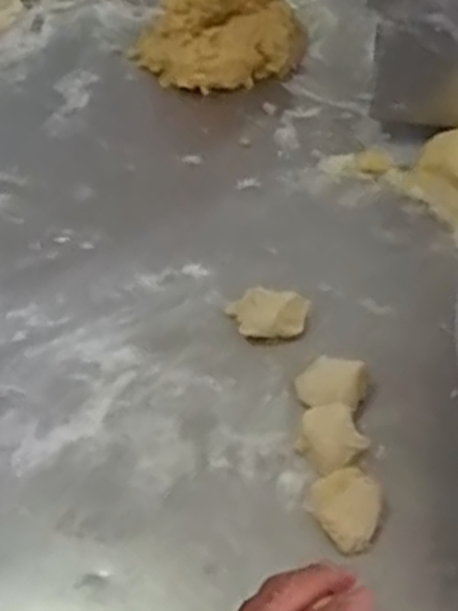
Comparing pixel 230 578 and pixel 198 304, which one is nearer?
pixel 230 578

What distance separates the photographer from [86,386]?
638 millimetres

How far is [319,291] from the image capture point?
2.219 feet

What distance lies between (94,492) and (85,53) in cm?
49.1

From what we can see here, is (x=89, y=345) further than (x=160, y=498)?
Yes

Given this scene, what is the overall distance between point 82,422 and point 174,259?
0.158 metres

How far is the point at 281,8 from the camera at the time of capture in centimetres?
84.1

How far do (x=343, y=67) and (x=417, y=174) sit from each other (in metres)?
0.181

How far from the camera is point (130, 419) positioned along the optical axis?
2.018ft

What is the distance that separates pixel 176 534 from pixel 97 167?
355 mm

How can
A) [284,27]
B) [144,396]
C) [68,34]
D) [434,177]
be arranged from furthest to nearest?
1. [68,34]
2. [284,27]
3. [434,177]
4. [144,396]

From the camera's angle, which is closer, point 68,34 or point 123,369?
point 123,369

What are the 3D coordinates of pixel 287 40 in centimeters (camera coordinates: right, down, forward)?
(5.6, -24.9, 82.4)

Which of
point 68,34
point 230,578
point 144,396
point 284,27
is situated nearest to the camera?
point 230,578

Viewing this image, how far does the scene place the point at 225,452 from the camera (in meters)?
0.595

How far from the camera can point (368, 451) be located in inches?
22.88

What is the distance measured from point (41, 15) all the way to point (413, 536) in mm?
669

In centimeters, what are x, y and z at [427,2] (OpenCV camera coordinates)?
(15.1, -23.2, 66.2)

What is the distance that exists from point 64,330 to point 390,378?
24.6 cm

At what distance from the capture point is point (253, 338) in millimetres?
653

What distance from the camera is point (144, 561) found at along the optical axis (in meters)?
0.550

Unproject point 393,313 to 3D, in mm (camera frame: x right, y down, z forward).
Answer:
(125, 6, 662)

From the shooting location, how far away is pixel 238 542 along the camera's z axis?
55.9cm
